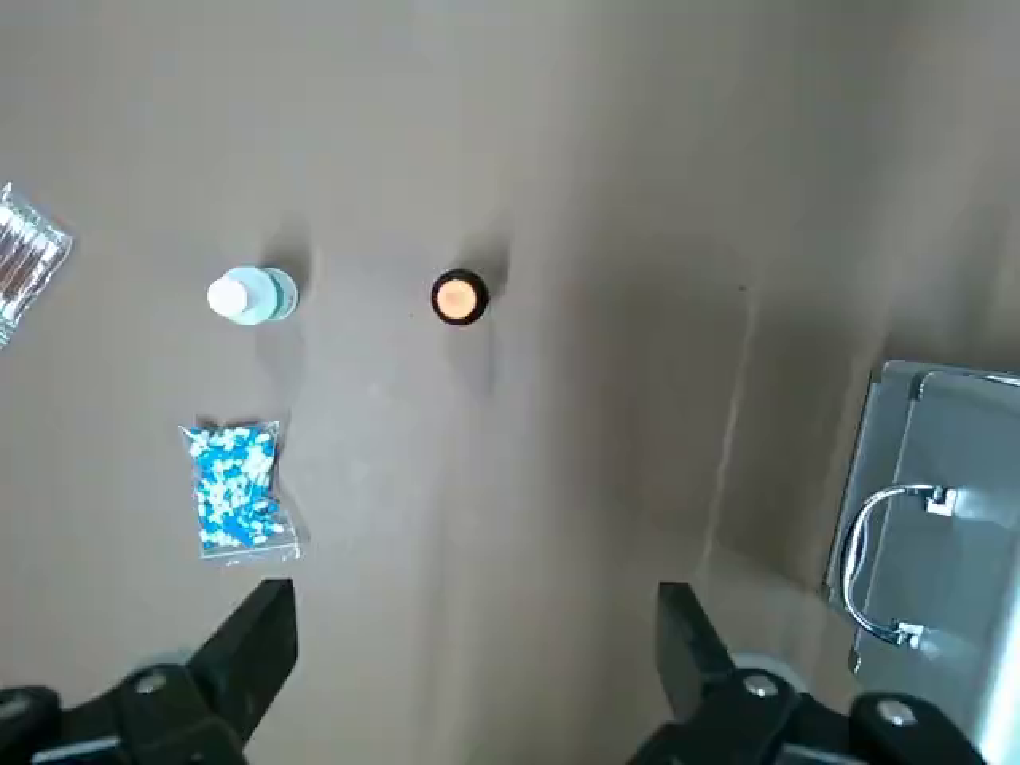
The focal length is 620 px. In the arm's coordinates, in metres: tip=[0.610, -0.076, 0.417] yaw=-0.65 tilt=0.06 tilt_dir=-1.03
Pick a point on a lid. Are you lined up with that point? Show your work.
Lid: at (228, 295)
Where the gripper would land: (487, 379)
Error right in the image ~ -0.189 m
Error up in the image ~ 0.077 m
Image right, in the arm's axes = (cos(yaw), sin(yaw)) = (cos(-0.65), sin(-0.65)) = (0.796, -0.605)
Image up, in the arm's axes = (-sin(yaw), cos(yaw)) = (0.605, 0.796)
Move = error right * image right + error up * image up = -0.189 * (0.796, -0.605) + 0.077 * (0.605, 0.796) = (-0.104, 0.176) m
New position = tip + move = (0.610, -0.076) + (-0.104, 0.176) = (0.506, 0.100) m
Length of the move = sqrt((-0.104)**2 + 0.176**2) = 0.204 m
Lined up (within 0.02 m)? 0.204 >= 0.02, so no
